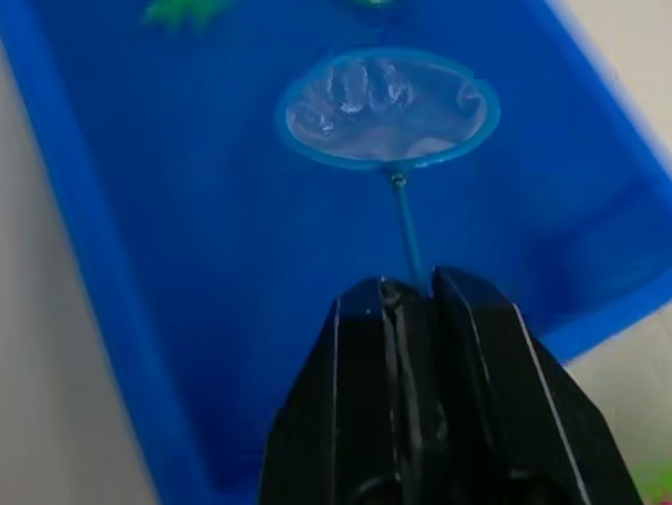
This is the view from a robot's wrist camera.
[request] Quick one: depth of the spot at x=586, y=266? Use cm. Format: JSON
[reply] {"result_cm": 22.1}
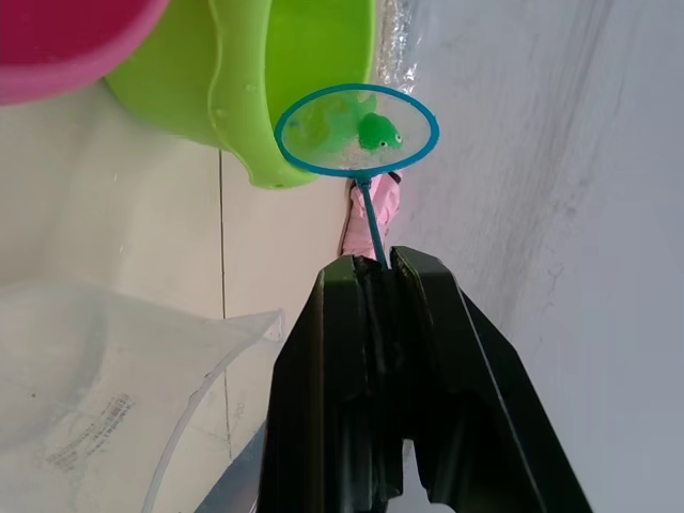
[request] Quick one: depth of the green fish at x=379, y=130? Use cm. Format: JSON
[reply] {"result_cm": 17.2}
